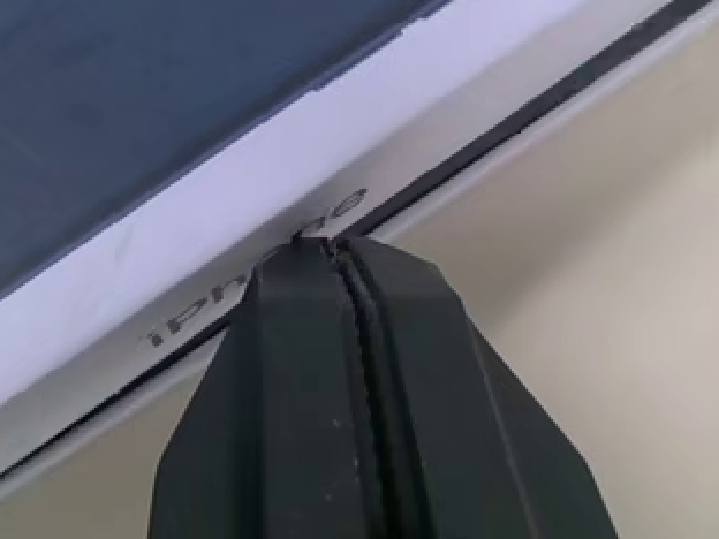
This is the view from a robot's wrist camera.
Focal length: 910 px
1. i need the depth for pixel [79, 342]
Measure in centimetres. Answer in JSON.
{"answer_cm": 8.2}
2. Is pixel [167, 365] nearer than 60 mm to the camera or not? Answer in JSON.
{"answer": false}
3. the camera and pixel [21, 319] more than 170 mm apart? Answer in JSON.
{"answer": false}
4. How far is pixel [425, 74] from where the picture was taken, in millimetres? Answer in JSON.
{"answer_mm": 90}
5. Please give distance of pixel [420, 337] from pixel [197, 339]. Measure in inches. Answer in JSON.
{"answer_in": 1.5}
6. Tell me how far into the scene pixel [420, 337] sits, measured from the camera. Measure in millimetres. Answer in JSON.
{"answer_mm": 74}
